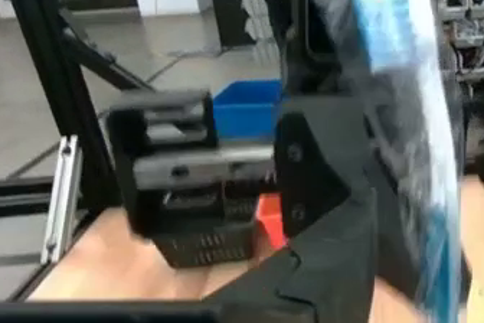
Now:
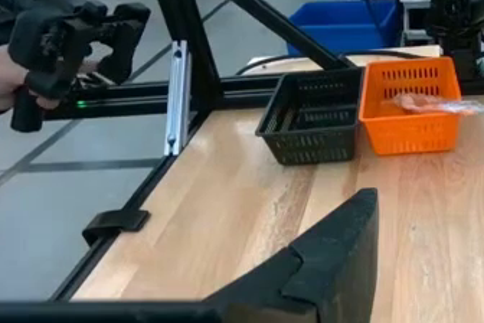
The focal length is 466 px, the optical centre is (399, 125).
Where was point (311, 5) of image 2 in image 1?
[239, 84]
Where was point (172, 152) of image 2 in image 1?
[50, 258]
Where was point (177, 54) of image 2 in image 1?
[66, 150]
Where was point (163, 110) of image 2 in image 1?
[46, 211]
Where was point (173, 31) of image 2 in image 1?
[62, 126]
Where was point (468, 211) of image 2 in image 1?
hidden
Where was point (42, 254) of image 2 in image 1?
out of view
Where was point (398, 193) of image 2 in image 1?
hidden
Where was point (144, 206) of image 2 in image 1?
out of view
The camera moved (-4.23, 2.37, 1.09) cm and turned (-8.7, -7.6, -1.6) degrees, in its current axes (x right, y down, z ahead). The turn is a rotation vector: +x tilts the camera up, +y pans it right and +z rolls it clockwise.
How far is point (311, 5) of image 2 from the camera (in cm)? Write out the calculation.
Same point in image 1: (239, 84)
Lens distortion: small
With the camera's turn undone = (239, 84) rotated by (8.7, 7.6, 1.6) degrees = (305, 10)
Parallax in x = 305 − 311 = -6 px, too small to triangulate
Depth by eye ≈ 242.3 cm
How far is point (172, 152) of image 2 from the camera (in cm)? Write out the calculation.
Same point in image 1: (50, 258)
Lens distortion: too large to triangulate
Depth by eye ≈ 57.7 cm
